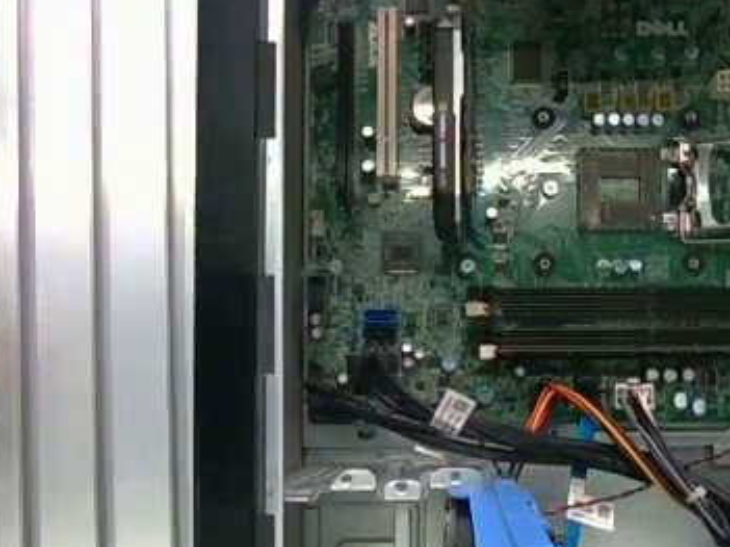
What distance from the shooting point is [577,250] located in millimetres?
408

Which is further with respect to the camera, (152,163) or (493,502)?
(152,163)

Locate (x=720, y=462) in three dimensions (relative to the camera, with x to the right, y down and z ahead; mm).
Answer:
(177, 93, 387)

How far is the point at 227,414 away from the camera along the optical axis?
0.260 metres

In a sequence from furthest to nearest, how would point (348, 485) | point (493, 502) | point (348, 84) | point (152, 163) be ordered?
point (152, 163)
point (348, 84)
point (348, 485)
point (493, 502)

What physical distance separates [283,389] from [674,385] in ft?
0.679

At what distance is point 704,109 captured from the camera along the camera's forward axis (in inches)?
16.19

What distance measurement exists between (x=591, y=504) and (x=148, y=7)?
0.348m

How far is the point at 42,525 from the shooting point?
0.440 meters

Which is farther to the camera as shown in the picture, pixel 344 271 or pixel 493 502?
pixel 344 271

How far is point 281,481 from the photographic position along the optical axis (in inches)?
10.28

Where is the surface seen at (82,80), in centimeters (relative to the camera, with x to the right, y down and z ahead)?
(-15.0, -10.2, 47.5)

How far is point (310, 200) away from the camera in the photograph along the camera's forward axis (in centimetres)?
42.8

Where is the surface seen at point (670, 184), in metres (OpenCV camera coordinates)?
(0.153, -0.045, 0.407)

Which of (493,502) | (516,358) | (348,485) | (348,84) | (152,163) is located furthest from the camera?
(152,163)

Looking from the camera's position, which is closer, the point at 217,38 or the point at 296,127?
the point at 217,38

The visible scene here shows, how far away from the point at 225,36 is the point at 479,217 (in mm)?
178

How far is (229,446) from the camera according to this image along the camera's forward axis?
259mm

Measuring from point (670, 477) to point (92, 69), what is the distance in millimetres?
365

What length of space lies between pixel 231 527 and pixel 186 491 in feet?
0.619

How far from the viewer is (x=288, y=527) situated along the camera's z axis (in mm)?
270

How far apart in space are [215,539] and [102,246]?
24.3 centimetres

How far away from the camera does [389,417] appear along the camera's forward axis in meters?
0.351
